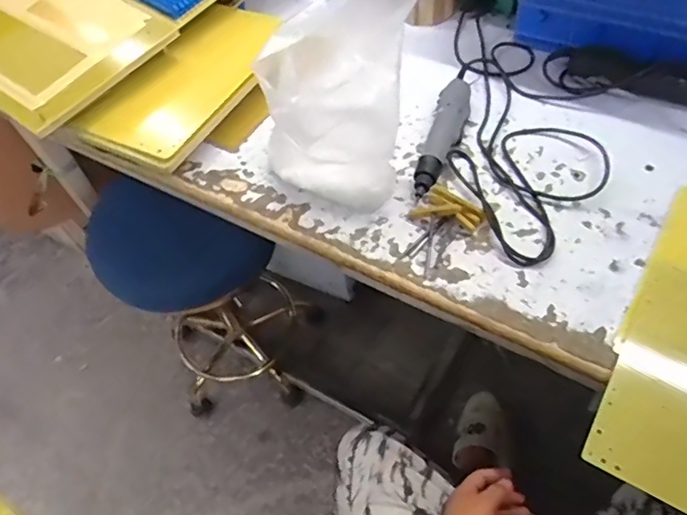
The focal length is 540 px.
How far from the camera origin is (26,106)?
71.2 cm

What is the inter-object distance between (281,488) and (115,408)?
1.533 feet

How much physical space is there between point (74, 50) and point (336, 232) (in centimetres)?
45.7

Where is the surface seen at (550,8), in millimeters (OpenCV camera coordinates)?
(285, -343, 733)

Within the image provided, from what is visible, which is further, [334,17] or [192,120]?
[192,120]

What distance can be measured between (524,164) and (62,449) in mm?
1313

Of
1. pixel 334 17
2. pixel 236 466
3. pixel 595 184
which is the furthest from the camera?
pixel 236 466

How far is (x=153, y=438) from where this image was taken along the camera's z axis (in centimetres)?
130.0

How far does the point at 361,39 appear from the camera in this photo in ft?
1.843

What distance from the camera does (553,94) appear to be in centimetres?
74.8

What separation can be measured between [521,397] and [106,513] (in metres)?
0.972

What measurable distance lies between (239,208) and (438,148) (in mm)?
270

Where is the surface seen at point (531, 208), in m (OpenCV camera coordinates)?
(0.227, -0.059, 0.643)

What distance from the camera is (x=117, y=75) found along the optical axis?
2.483ft

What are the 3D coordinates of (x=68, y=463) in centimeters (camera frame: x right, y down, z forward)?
(-64.7, 48.6, 129.9)

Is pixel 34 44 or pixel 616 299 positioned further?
pixel 34 44

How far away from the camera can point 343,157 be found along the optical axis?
608 millimetres

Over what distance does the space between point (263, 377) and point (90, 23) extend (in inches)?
31.64

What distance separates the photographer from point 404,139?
2.403 ft

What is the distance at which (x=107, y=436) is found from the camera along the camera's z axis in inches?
51.94

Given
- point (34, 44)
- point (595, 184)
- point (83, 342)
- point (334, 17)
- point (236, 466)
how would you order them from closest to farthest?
point (334, 17)
point (595, 184)
point (34, 44)
point (236, 466)
point (83, 342)

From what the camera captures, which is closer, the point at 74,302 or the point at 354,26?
the point at 354,26

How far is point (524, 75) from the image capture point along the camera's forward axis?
76.4 centimetres
